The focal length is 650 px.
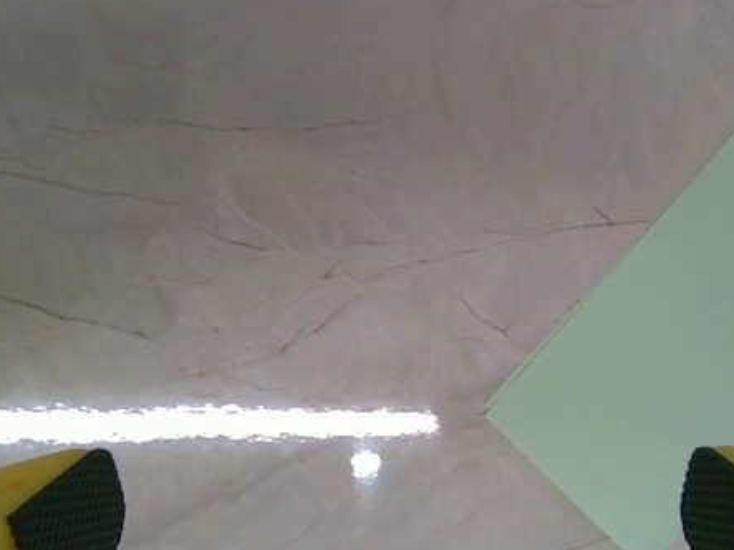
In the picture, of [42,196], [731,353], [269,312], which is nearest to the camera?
[42,196]

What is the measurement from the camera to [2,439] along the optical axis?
4.96 inches

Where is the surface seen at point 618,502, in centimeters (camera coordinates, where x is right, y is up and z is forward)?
(7.6, -6.9, 19.7)

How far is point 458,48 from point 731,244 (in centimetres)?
10.7

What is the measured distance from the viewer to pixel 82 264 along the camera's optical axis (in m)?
0.122

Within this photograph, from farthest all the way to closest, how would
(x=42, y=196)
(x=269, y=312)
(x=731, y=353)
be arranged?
(x=731, y=353) > (x=269, y=312) > (x=42, y=196)

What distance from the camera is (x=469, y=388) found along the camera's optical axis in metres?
0.164

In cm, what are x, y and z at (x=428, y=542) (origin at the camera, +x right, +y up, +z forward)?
(1.6, -7.0, 17.3)

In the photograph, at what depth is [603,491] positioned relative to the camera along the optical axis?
0.193 meters

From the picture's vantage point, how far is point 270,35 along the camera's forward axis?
122mm

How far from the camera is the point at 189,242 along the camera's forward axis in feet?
0.420

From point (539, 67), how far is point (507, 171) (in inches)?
0.98

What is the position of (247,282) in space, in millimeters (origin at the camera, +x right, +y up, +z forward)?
(-24, -1, 135)

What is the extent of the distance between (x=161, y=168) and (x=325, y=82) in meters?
0.036

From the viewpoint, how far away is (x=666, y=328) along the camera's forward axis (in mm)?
184

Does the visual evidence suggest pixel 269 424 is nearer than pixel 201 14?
No

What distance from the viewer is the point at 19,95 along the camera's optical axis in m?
0.110

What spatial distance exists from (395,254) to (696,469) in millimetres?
75

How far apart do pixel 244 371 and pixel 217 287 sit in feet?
0.065

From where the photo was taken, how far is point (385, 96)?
0.134 m

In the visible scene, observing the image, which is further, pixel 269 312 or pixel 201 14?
pixel 269 312

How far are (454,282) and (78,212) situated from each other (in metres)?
0.081

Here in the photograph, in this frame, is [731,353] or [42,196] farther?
[731,353]
